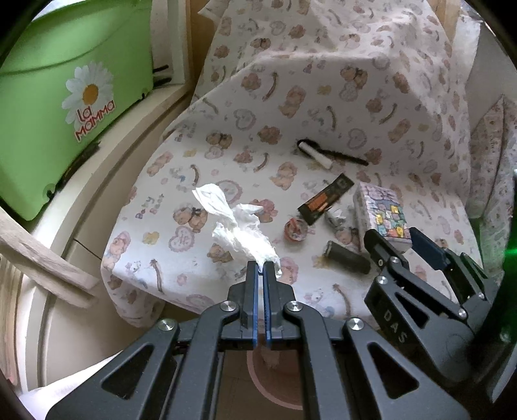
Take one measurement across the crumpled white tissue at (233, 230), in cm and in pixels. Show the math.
True size ~ 3.4 cm
Edges: (215, 239), (258, 219)
Apparent size = sqrt((258 - 215)**2 + (239 - 219)**2) = 47 px
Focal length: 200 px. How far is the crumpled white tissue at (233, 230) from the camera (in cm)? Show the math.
Distance = focal length * true size / apparent size = 200 * 3.4 / 47 = 14.5 cm
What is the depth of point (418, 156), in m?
0.24
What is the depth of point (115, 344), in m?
0.25
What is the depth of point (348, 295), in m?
0.16
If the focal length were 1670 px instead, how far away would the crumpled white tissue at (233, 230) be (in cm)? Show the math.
Distance = focal length * true size / apparent size = 1670 * 3.4 / 47 = 120.8 cm
